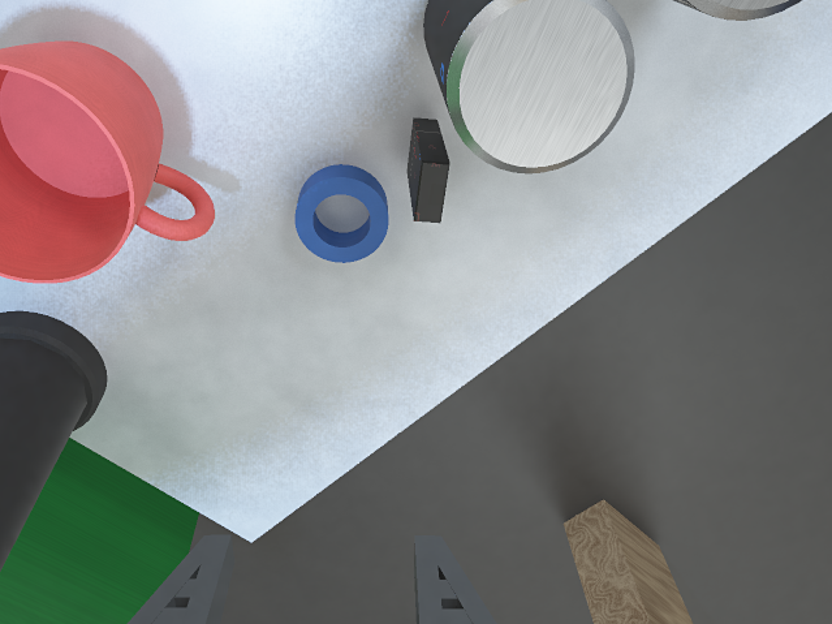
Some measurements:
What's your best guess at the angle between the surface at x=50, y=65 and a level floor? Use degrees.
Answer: 87
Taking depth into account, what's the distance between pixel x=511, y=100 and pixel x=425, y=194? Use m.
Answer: 0.08
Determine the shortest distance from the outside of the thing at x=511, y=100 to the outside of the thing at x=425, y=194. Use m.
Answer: 0.02
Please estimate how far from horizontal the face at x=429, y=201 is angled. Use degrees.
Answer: 0
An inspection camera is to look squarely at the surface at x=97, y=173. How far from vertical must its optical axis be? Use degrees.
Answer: 0
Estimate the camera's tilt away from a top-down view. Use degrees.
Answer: 33
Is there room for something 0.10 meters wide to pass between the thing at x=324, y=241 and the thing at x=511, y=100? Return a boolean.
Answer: false
